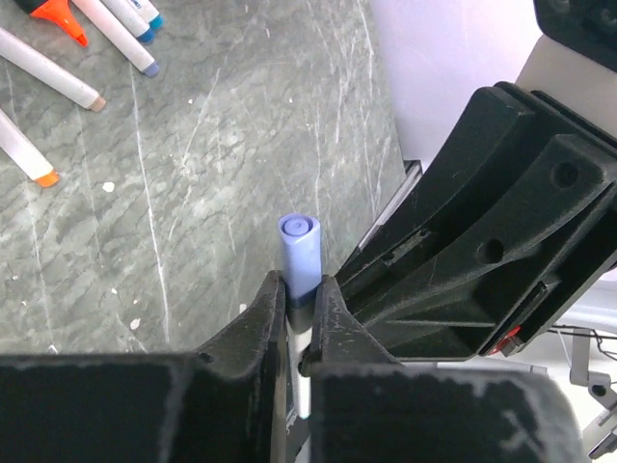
pixel [246, 175] distance from viewpoint = 38.1 centimeters
pixel [275, 364] depth from viewpoint = 7.3 centimeters
farther object (pixel [272, 422] | pixel [7, 241]) = Pixel [7, 241]
pixel [436, 264] depth from viewpoint = 14.4 centimeters
distance camera to pixel [292, 125] = 43.8 centimeters
spatial distance pixel [246, 175] to pixel [275, 364] = 32.1 centimeters
